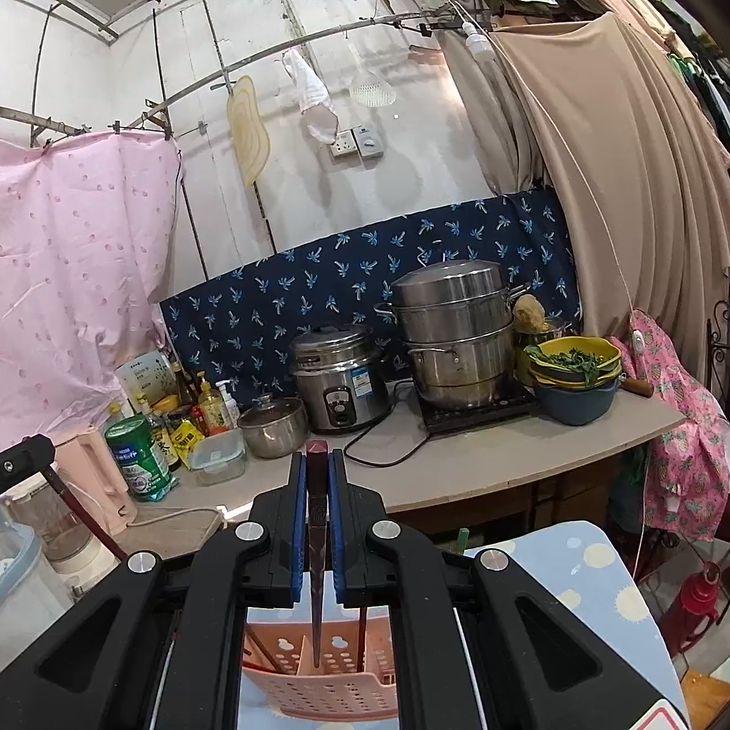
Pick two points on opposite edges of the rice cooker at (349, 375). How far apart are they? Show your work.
True size: about 21.9 cm
Edges: (297, 386), (378, 370)
Size in the image = sqrt((378 - 297)^2 + (386 - 370)^2) = 83 px
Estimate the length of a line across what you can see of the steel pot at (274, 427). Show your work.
True size: about 17.9 cm
Edges: (244, 439), (304, 411)
Size in the image = sqrt((304 - 244)^2 + (439 - 411)^2) = 66 px
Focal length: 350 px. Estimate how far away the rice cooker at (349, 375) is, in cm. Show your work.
Depth = focal length * true size / size in the image = 350 * 21.9 / 83 = 92.3 cm
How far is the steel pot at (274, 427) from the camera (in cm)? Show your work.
Depth = focal length * true size / size in the image = 350 * 17.9 / 66 = 94.9 cm
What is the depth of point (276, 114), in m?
1.024
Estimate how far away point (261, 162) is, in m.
0.850
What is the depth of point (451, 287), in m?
0.678
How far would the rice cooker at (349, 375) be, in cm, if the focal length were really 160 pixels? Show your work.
Depth = focal length * true size / size in the image = 160 * 21.9 / 83 = 42.2 cm
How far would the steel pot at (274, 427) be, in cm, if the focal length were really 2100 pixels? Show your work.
Depth = focal length * true size / size in the image = 2100 * 17.9 / 66 = 569.5 cm
